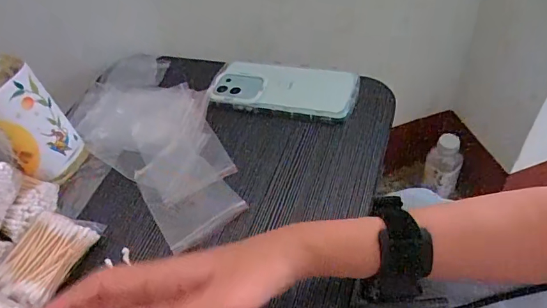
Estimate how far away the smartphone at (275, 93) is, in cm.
47.5
